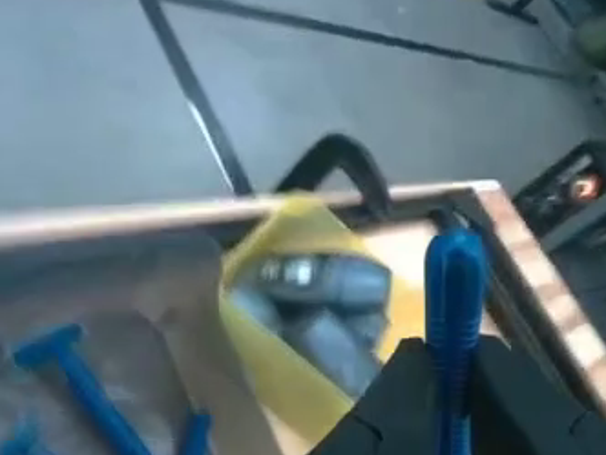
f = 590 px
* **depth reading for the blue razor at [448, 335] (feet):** 0.3
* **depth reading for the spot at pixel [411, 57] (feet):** 9.6
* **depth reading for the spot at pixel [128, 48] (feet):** 6.2
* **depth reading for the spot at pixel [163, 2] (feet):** 6.9
